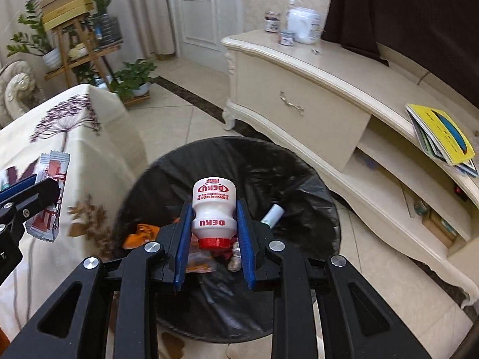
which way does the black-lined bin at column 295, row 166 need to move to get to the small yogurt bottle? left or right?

Left

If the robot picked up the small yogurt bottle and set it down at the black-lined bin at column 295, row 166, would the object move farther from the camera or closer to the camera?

Farther

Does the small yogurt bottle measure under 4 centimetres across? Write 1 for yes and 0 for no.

1

